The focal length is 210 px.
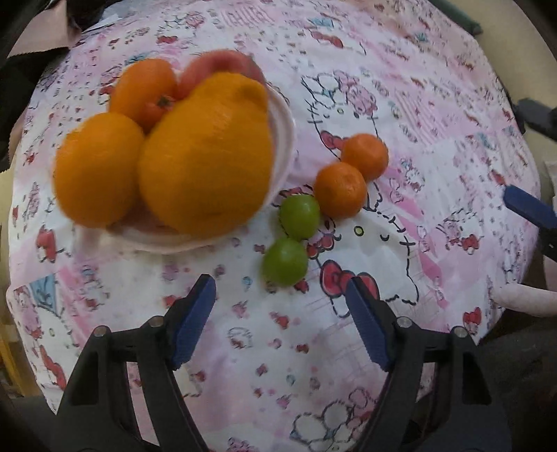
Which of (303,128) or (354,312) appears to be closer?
(354,312)

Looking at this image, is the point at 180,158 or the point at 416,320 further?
the point at 416,320

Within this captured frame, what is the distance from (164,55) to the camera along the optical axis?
0.685 feet

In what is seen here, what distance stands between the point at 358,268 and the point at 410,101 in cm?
24.5

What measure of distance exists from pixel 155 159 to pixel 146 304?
11.1cm

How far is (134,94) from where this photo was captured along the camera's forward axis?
11.6 cm

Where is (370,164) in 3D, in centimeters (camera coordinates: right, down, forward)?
(7.8, -5.0, 16.7)

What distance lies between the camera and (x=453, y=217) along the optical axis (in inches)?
7.25

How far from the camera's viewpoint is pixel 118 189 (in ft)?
0.320

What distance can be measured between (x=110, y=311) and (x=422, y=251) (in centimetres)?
28.3

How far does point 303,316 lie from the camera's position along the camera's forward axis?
149mm

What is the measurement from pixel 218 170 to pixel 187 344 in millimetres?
76

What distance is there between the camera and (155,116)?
0.115 metres

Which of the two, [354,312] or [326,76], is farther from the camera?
[326,76]

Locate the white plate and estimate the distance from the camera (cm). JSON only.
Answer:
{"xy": [284, 136], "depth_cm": 17.2}

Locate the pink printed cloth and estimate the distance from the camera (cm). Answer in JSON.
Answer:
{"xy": [435, 146], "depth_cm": 20.7}

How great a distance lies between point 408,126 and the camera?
0.701ft

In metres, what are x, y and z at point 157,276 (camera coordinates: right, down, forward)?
(-0.094, 0.041, 0.142)

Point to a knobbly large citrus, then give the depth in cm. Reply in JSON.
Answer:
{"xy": [205, 153], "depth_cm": 8.7}

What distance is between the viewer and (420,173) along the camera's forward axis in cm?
19.6
